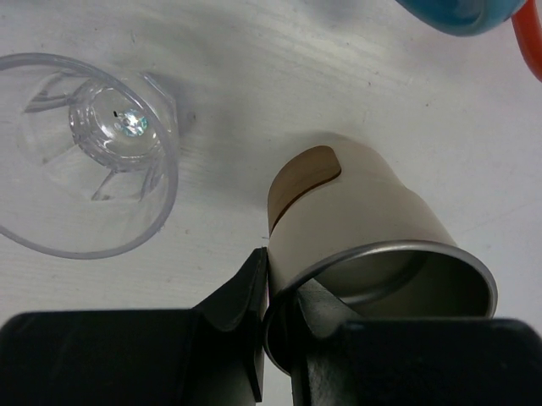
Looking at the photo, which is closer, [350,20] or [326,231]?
[326,231]

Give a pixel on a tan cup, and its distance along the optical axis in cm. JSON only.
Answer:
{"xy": [364, 228], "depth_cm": 10.3}

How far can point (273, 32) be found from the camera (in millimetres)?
150

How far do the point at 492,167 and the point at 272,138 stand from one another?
0.137 metres

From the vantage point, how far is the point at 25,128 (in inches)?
6.08

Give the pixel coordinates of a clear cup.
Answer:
(85,153)

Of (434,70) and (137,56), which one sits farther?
(434,70)

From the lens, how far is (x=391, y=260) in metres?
0.156

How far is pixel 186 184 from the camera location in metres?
0.179

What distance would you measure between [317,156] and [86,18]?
116 mm

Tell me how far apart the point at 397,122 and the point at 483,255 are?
0.418 feet

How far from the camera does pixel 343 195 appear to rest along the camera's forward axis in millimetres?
121

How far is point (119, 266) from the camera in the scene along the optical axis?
19.7 cm

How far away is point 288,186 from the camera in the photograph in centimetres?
15.4

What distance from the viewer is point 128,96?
0.153m

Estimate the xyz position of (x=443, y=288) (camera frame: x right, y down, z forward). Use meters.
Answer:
(0.070, 0.034, 0.139)

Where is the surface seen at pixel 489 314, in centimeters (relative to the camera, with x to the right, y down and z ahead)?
(7.9, 3.9, 12.3)

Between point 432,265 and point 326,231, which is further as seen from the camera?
point 432,265

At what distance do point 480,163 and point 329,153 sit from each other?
10.2 cm
